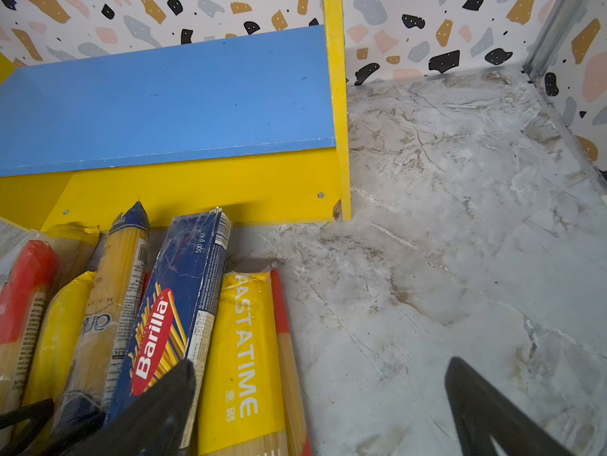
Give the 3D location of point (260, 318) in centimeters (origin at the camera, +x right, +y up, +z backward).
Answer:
(-4.2, -8.5, -26.2)

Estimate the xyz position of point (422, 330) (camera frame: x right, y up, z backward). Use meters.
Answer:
(0.132, -0.106, -0.274)

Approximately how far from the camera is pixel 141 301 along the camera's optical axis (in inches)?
11.66

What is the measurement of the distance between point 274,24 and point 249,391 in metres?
0.503

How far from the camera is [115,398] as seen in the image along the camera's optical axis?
22.8 cm

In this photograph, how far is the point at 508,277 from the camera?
28.0 centimetres

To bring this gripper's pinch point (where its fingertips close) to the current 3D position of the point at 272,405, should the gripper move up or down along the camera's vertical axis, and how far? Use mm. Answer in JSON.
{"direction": "down", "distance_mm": 92}

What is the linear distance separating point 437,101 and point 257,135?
354 mm

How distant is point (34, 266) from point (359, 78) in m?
0.564

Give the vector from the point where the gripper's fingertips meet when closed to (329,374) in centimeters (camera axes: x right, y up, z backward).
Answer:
(2.3, -9.7, -17.7)

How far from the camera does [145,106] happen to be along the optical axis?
0.306 metres

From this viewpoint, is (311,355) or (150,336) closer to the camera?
(150,336)

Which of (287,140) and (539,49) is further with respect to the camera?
(539,49)

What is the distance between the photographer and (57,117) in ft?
1.067

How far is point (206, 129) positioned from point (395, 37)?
388mm

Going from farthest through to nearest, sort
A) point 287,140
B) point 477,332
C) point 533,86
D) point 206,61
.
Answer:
point 533,86 > point 206,61 > point 477,332 > point 287,140

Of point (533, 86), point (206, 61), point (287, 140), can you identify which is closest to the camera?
point (287, 140)

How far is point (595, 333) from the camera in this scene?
0.789 feet

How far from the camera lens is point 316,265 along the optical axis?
13.09 inches

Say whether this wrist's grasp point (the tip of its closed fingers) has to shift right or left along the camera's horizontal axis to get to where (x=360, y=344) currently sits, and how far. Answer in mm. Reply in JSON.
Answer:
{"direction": "right", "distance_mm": 59}

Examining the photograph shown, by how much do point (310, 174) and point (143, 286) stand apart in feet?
0.842

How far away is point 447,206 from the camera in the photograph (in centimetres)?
33.5

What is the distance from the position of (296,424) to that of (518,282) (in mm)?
278

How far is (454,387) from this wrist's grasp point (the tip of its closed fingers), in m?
0.048

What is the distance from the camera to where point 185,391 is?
0.091m

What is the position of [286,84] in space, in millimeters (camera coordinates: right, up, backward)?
(-18, 146, -279)

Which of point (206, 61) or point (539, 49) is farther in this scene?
point (539, 49)
